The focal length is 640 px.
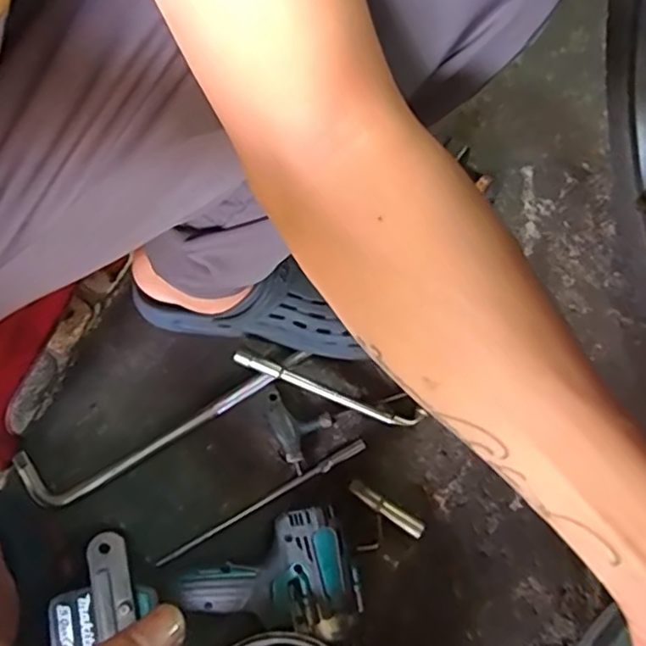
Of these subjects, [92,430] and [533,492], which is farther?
[92,430]

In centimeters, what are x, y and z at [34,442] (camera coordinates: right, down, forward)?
(-27.4, 11.4, 60.7)

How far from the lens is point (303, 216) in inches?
11.30

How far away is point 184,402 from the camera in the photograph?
61.9 centimetres

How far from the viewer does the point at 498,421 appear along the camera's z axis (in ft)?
0.888

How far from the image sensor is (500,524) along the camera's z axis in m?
0.590

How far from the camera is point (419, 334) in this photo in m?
0.276

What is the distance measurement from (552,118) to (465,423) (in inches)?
21.83

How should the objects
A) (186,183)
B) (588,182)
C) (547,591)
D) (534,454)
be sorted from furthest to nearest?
(588,182)
(547,591)
(186,183)
(534,454)

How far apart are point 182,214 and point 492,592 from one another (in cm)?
42.3

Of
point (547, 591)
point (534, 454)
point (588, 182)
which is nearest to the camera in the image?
point (534, 454)

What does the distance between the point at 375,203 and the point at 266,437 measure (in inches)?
15.08

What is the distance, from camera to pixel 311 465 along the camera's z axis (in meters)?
0.600

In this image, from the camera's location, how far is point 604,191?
0.681m

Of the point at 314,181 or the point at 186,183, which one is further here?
the point at 186,183

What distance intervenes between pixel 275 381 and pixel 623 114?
1.359 feet

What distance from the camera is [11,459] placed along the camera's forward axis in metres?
0.595

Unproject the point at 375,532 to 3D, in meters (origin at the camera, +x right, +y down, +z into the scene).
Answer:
(0.047, 0.189, 0.578)

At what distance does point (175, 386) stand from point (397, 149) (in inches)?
16.61

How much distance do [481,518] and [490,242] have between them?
0.394 m

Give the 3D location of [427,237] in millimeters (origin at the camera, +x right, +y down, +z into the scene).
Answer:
(44, -36, 267)

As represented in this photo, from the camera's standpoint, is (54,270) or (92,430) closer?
(54,270)

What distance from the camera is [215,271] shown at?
520 millimetres
